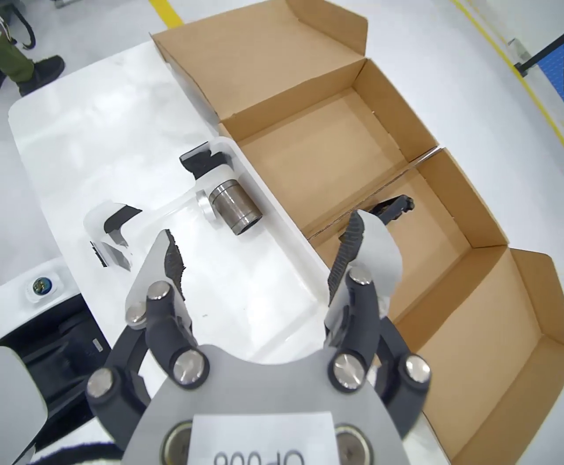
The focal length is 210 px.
true distance the point at (487, 264) to the white bench near (110, 132): 27.3 in
the point at (453, 115) depth value: 51.3 in
larger camera distance the point at (54, 316) or the white bench near (110, 132): The point at (54, 316)
closer to viewer the point at (437, 265) vs the point at (306, 257): The point at (306, 257)
